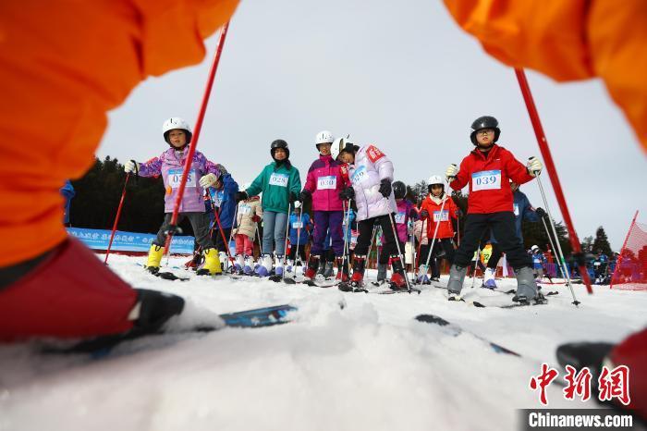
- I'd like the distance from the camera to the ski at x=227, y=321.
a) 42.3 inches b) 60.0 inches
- a
